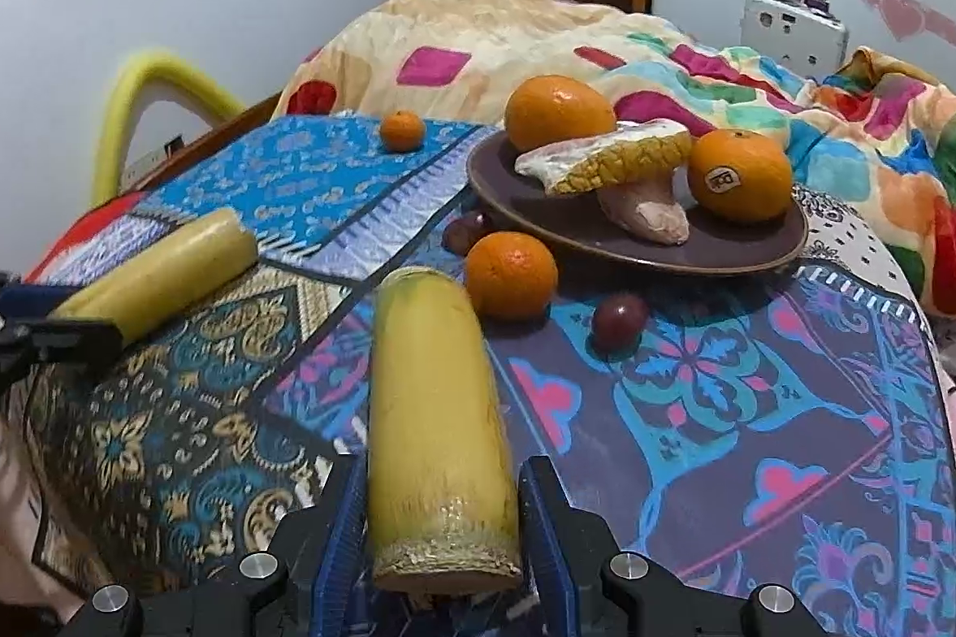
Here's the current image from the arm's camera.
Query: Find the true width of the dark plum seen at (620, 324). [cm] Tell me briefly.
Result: Looks like 2.0 cm.
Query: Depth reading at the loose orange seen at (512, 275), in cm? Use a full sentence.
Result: The camera is 18.3 cm from the loose orange seen at (512, 275).
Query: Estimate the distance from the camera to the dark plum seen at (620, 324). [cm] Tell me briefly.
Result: Maybe 17.5 cm.
